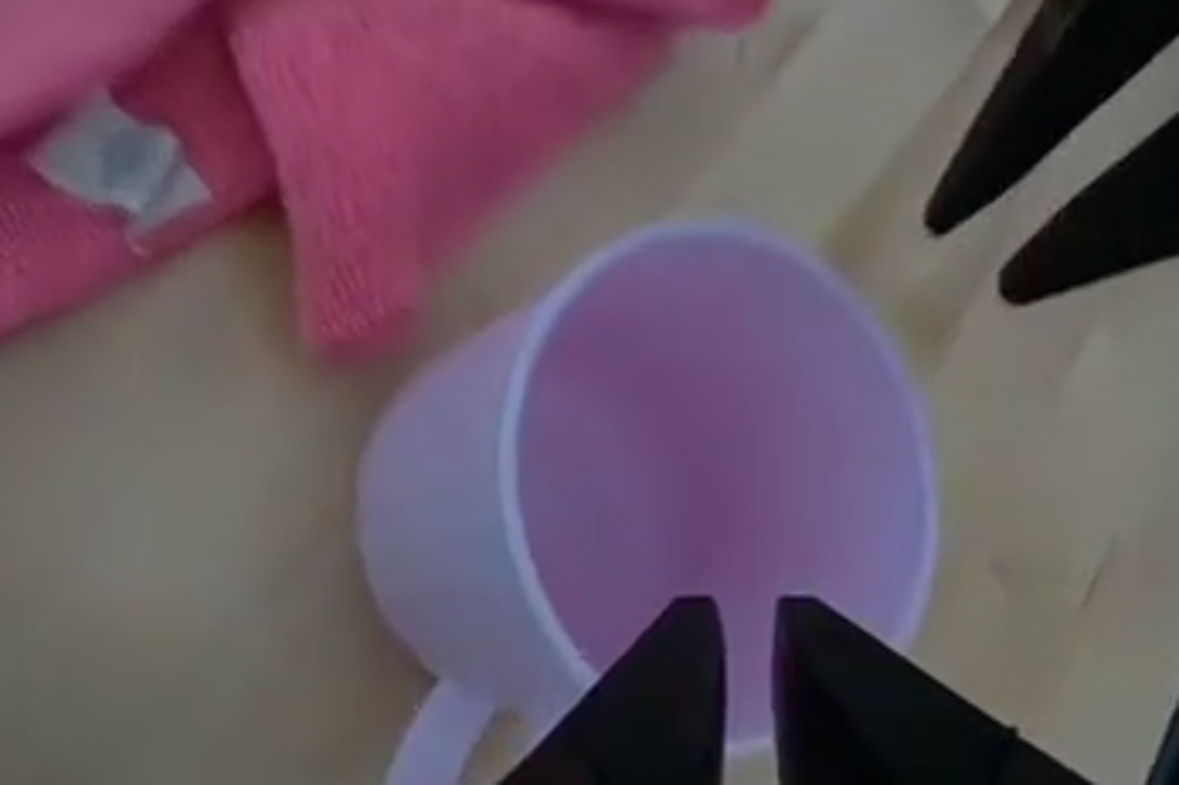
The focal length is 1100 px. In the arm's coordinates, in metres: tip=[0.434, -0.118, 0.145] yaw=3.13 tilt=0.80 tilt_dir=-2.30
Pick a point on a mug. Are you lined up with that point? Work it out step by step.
Mug: at (654, 450)
Going straight down, the gripper lands at: (297, 688)
Error right in the image ≈ 0.066 m
Error up in the image ≈ 0.053 m
Image right, in the arm's axes = (cos(yaw), sin(yaw)) = (cos(3.13), sin(3.13)) = (-1.000, 0.012)
Image up, in the arm's axes = (-sin(yaw), cos(yaw)) = (-0.012, -1.000)
Move = error right × image right + error up × image up = 0.066 × (-1.000, 0.012) + 0.053 × (-0.012, -1.000) = (-0.067, -0.052) m
Goal = tip + move = (0.434, -0.118) + (-0.067, -0.052) = (0.367, -0.170) m
Length of the move = √((-0.067)² + (-0.052)²) = 0.085 m
Lined up (within 0.02 m)? 0.085 ≥ 0.02, so no
